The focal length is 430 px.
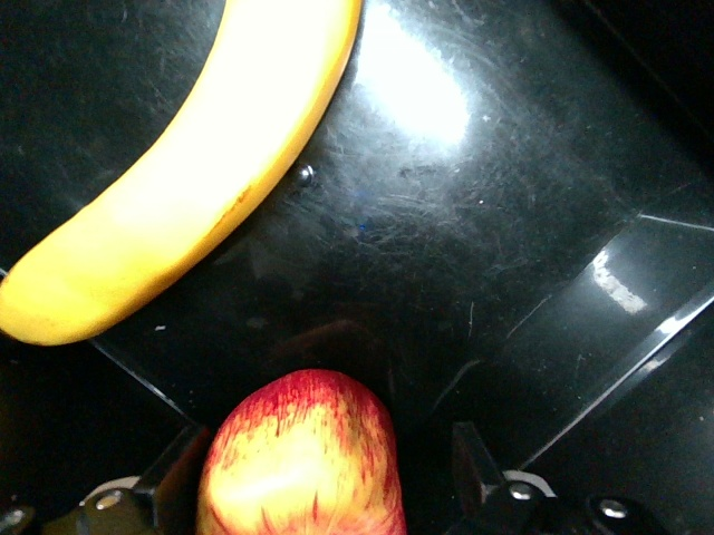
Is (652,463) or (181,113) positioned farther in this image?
(652,463)

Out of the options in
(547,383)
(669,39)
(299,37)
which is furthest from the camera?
(547,383)

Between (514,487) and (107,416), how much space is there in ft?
0.460

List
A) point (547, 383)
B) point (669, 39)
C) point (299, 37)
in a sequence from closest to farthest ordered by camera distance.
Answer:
point (299, 37), point (669, 39), point (547, 383)

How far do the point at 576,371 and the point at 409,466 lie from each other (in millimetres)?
81

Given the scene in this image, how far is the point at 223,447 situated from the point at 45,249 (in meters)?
0.084

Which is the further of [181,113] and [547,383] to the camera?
[547,383]

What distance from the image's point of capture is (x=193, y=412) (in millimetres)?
182

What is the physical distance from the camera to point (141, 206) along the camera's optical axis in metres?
0.128

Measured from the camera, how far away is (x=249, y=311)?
0.562 ft

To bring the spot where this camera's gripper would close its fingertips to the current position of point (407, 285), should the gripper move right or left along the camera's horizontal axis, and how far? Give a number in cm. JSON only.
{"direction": "right", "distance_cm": 2.9}

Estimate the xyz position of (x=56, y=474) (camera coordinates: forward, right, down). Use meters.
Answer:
(0.132, -0.094, 0.062)

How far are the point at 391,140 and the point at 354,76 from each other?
0.026 meters

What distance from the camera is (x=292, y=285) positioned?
0.169m

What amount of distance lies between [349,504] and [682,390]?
13.3 centimetres

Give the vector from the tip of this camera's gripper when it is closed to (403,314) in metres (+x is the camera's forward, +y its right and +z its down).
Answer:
(0.008, 0.027, -0.045)

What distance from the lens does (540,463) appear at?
184mm

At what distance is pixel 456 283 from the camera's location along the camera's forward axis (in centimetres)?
16.9

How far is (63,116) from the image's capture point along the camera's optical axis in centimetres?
15.8

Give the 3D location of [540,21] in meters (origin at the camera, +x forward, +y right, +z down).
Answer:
(0.147, 0.062, -0.086)

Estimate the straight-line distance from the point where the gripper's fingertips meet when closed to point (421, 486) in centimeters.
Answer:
5.6

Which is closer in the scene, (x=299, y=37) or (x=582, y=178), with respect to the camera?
(x=299, y=37)

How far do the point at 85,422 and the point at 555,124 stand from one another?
19.7 centimetres

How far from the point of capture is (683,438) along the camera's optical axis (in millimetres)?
153

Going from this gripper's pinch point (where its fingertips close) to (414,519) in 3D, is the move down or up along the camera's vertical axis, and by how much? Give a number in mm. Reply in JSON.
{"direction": "down", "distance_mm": 49}

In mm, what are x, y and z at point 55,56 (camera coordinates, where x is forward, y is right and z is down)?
(154, -109, -78)

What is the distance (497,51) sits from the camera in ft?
0.490
